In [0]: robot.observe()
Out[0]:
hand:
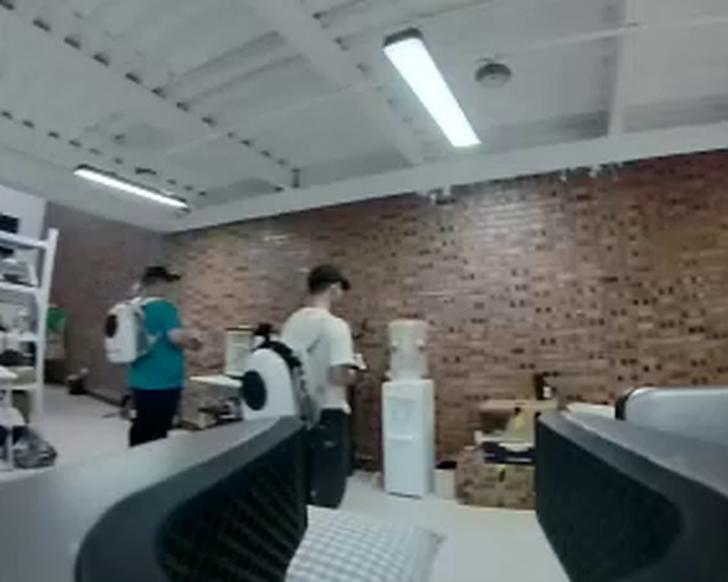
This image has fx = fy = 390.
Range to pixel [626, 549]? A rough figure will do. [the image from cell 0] 69 millimetres
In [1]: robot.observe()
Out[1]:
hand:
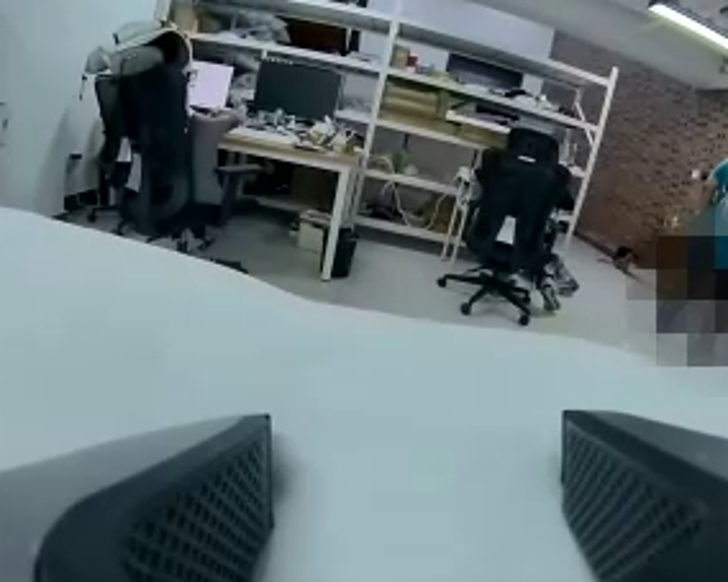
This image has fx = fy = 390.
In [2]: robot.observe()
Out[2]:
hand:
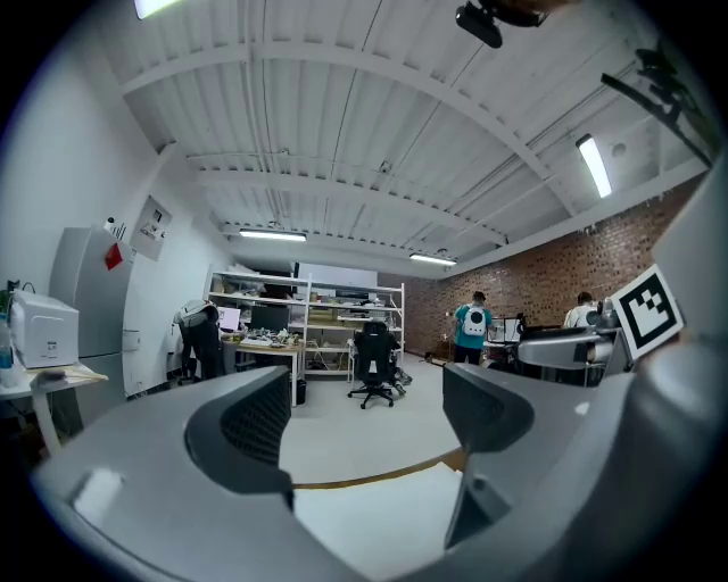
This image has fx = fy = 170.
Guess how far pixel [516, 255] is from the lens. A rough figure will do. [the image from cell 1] 1817 millimetres
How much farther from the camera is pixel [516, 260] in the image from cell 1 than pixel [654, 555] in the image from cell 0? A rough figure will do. 1765 millimetres
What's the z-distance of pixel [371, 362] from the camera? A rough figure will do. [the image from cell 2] 1934 millimetres
